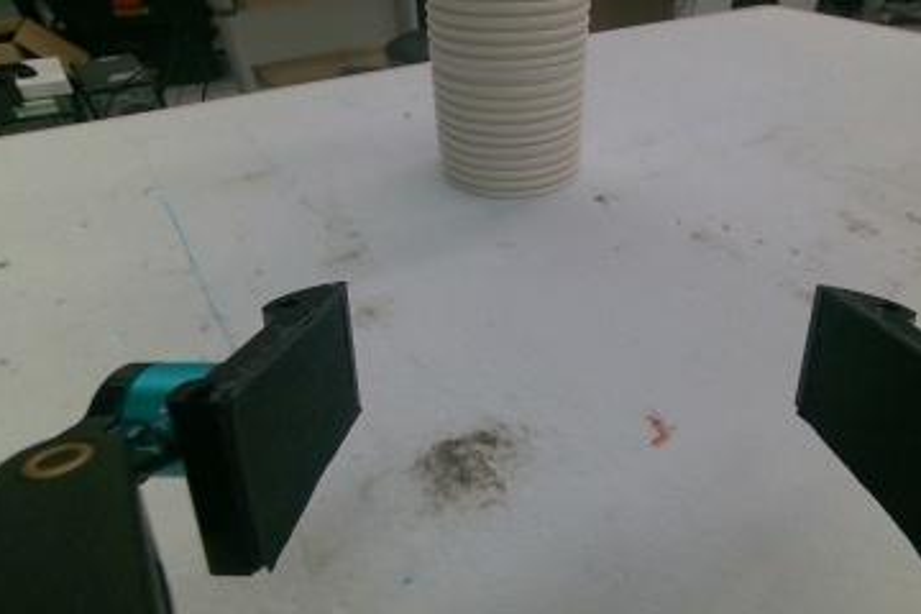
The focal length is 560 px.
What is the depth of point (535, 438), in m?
0.16
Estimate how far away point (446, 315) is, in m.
0.20
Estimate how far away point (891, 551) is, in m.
0.13
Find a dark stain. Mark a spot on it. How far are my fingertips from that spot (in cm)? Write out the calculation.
Where the fingertips would meet: at (574, 343), depth ~ 11.4 cm
Dark stain: at (461, 469), depth ~ 14.9 cm
Forward = object depth - fingertip depth = 14.9 - 11.4 = 3.5 cm
Right of the fingertips ~ -2.7 cm
Down from the fingertips ~ 3.6 cm
Straight-line distance = sqrt(forward**2 + right**2 + down**2) = sqrt(3.5**2 + (-2.7)**2 + 3.6**2) = 5.7 cm
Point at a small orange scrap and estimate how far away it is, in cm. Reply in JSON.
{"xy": [656, 423], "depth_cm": 16.2}
